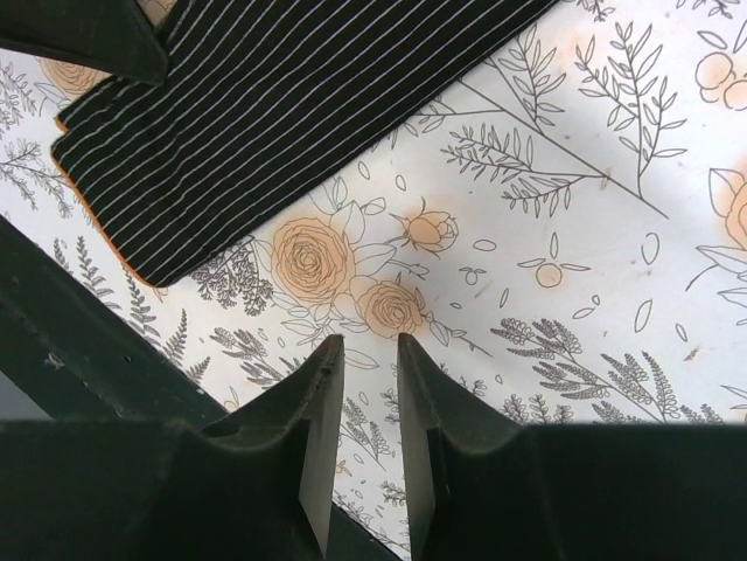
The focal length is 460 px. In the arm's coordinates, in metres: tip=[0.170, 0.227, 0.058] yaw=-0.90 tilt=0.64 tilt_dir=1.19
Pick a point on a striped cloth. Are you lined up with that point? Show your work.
Striped cloth: at (278, 90)
Spot straight below the gripper: (409, 298)
Offset right in the picture ≈ -0.050 m
Offset up in the picture ≈ 0.080 m
Picture right, in the arm's axes = (cos(yaw), sin(yaw)) = (cos(-0.90), sin(-0.90)) = (0.622, -0.783)
Picture up, in the arm's axes = (-sin(yaw), cos(yaw)) = (0.783, 0.622)
Move = offset right * picture right + offset up * picture up = -0.050 * (0.622, -0.783) + 0.080 * (0.783, 0.622) = (0.032, 0.089) m
New position = tip + move = (0.170, 0.227) + (0.032, 0.089) = (0.202, 0.316) m
Length of the move = sqrt(0.032^2 + 0.089^2) = 0.095 m
Lined up (within 0.02 m)? 0.095 >= 0.02, so no
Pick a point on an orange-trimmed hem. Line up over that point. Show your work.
Orange-trimmed hem: at (128, 268)
Spot straight below the gripper: (409, 298)
Offset right in the picture ≈ -0.140 m
Offset up in the picture ≈ 0.002 m
Picture right, in the arm's axes = (cos(yaw), sin(yaw)) = (cos(-0.90), sin(-0.90)) = (0.622, -0.783)
Picture up, in the arm's axes = (-sin(yaw), cos(yaw)) = (0.783, 0.622)
Move = offset right * picture right + offset up * picture up = -0.140 * (0.622, -0.783) + 0.002 * (0.783, 0.622) = (-0.086, 0.111) m
New position = tip + move = (0.170, 0.227) + (-0.086, 0.111) = (0.084, 0.338) m
Length of the move = sqrt((-0.086)^2 + 0.111^2) = 0.140 m
Lined up to begin with (within 0.02 m)? 0.140 >= 0.02, so no
